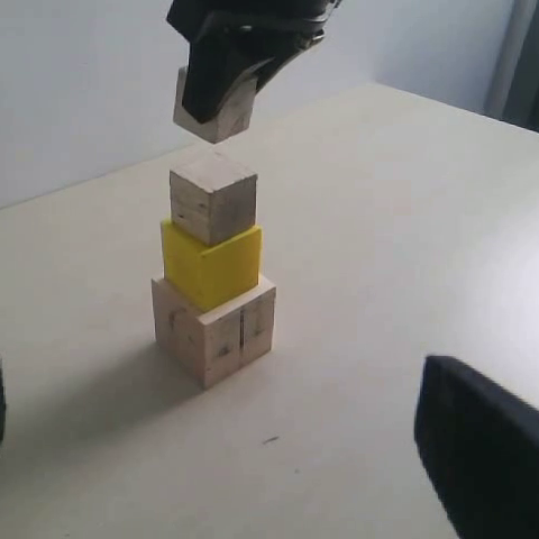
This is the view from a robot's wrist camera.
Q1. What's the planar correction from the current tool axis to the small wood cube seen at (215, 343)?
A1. Right by 2 mm, down by 166 mm.

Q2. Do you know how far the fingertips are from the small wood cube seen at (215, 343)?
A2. Roughly 344 mm.

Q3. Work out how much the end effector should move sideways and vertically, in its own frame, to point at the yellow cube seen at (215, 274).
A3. Right by 2 mm, down by 103 mm.

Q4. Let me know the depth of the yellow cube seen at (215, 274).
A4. Roughly 436 mm.

